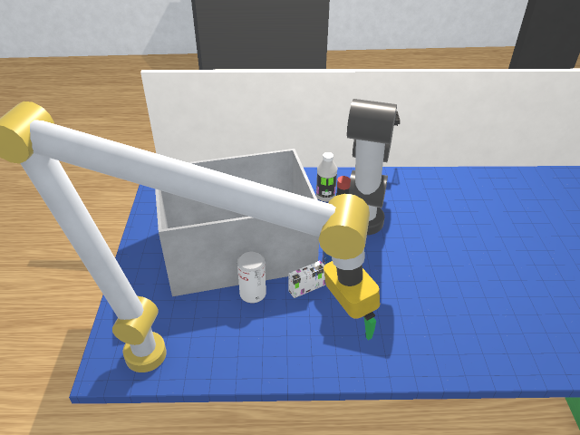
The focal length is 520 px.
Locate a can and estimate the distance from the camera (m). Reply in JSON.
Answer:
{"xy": [252, 276], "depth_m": 1.239}

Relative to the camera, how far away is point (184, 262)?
1.255 metres

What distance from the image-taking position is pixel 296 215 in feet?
2.563

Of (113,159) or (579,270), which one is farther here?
(579,270)

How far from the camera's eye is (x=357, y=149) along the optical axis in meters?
1.264

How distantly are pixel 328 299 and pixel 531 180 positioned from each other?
0.851 m

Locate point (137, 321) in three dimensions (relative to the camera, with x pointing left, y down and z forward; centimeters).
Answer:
(31.1, 21.1, 106.7)

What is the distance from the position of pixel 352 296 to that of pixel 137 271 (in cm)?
73.7

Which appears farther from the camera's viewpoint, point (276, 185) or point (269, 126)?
point (269, 126)

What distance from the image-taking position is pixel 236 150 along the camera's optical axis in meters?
1.948

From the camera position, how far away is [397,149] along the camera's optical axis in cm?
195.8

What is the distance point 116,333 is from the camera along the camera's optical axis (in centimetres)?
108.4

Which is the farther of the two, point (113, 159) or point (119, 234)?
point (119, 234)

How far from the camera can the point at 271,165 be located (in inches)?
56.91

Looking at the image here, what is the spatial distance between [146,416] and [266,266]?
3.058 ft

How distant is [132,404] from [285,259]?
100.2 centimetres

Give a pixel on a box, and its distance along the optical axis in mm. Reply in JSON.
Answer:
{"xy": [306, 279], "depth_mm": 1297}

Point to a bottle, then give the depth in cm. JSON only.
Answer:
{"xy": [326, 178], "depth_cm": 155.4}

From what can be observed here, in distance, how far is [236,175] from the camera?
1.439 metres

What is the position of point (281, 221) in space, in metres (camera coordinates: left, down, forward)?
(0.013, 0.006, 0.791)
